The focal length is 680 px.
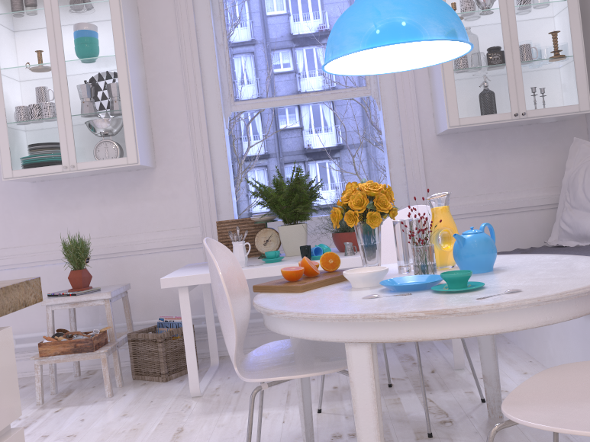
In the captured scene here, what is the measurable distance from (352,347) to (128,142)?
8.50 feet

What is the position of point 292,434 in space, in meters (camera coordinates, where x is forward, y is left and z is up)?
(2.72, 0.01, -0.85)

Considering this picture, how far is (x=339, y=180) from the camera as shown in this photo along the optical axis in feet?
25.0

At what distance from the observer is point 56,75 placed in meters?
3.94

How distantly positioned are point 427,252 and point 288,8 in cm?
275

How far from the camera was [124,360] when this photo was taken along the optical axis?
434 centimetres

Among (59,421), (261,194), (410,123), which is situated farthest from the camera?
(410,123)

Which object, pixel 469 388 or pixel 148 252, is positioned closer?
pixel 469 388

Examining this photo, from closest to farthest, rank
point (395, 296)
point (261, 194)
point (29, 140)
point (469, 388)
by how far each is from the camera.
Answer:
1. point (395, 296)
2. point (469, 388)
3. point (261, 194)
4. point (29, 140)

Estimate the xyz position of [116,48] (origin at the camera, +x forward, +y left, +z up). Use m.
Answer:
(3.92, 1.04, 1.01)

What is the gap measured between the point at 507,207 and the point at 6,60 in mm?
3157

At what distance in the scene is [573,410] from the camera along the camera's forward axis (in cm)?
140

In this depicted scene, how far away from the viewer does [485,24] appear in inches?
151

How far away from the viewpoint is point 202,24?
4.33 m

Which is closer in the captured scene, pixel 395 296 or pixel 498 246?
pixel 395 296

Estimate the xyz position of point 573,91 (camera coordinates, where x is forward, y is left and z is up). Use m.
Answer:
(3.85, -1.59, 0.74)

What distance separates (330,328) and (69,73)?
9.28 ft

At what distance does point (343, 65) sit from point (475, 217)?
192cm

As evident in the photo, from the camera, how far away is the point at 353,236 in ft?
11.7

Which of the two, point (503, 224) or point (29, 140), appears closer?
point (29, 140)

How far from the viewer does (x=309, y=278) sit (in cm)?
232

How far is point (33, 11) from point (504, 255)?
3015 mm

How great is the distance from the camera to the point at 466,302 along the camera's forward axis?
5.50ft
